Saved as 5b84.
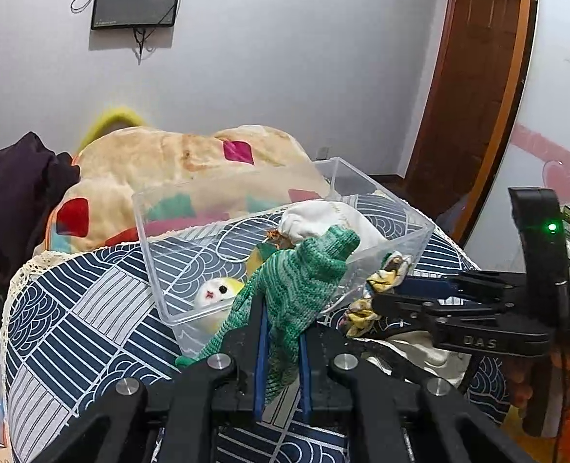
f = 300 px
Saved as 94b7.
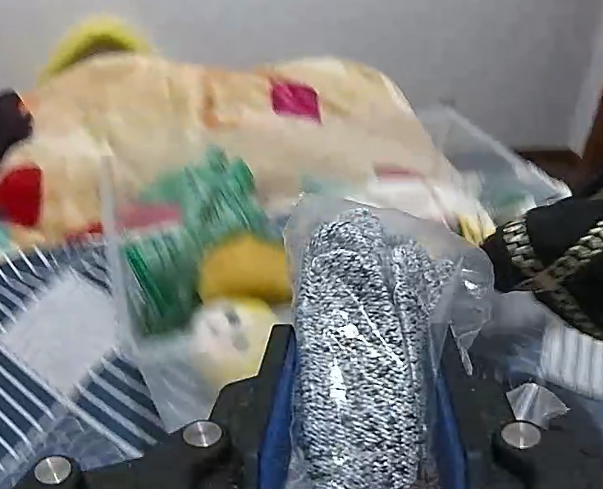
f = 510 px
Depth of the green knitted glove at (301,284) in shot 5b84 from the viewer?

4.0 inches

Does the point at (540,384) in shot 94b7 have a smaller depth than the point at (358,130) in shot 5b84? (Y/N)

Y

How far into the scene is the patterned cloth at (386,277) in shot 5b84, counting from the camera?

9.1 inches

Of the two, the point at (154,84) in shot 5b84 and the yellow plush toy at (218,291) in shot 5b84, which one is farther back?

the point at (154,84) in shot 5b84

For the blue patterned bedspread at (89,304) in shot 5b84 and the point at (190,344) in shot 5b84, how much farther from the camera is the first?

1.9 inches

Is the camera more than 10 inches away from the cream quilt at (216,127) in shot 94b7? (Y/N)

Y

